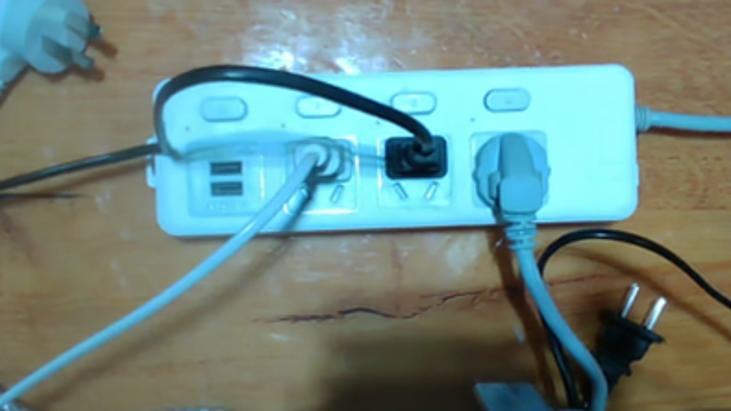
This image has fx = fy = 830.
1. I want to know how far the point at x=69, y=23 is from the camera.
approx. 374 mm
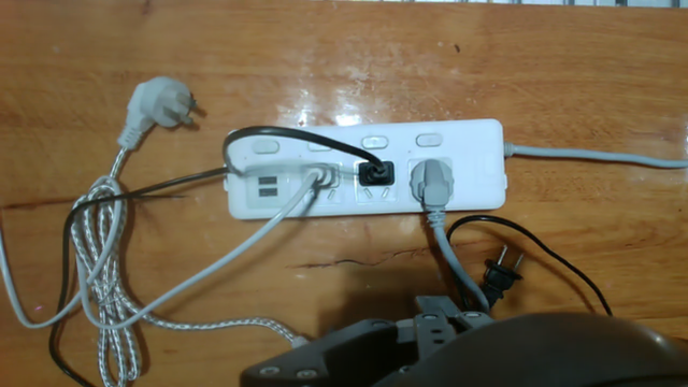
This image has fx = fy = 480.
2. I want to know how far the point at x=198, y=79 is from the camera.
approx. 406 mm
